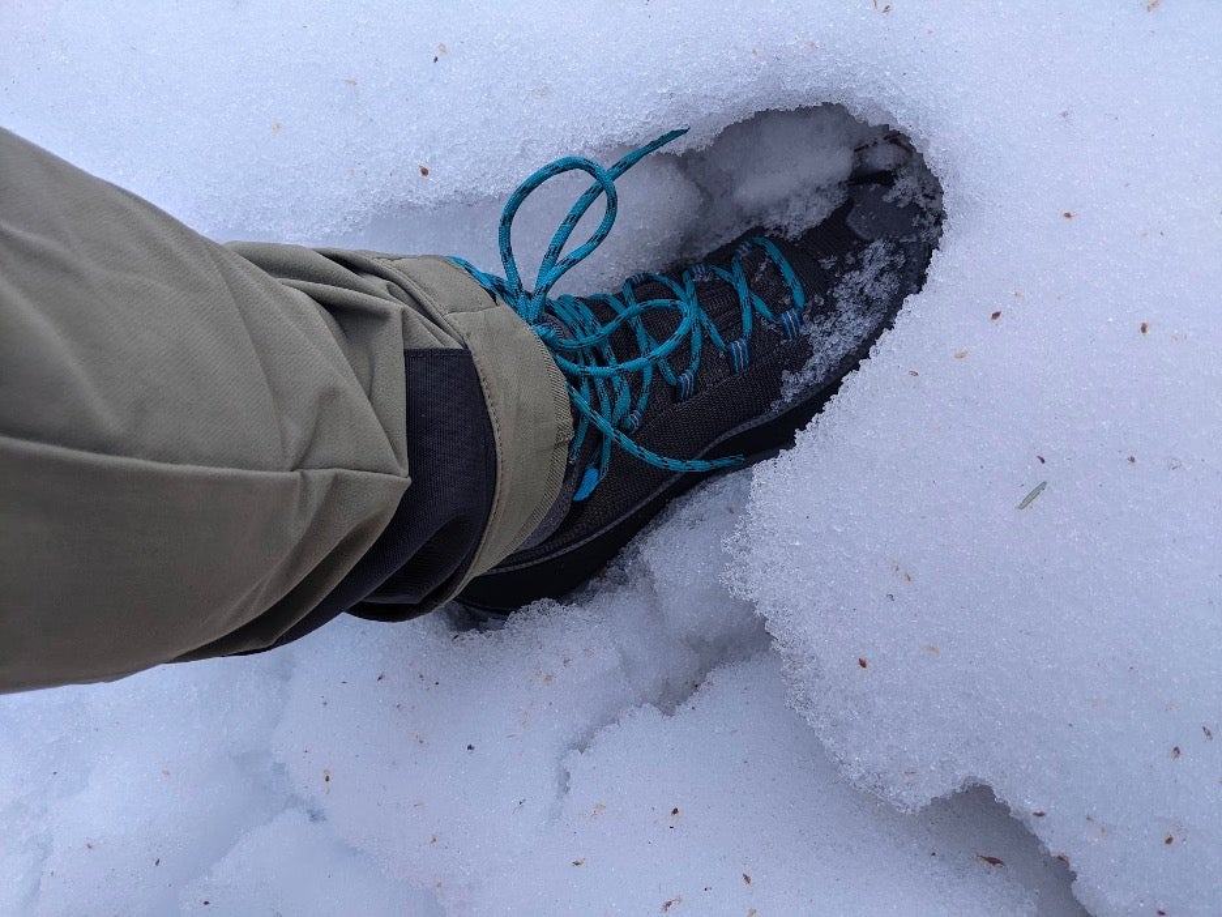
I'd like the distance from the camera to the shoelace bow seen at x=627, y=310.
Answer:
47.9 cm.
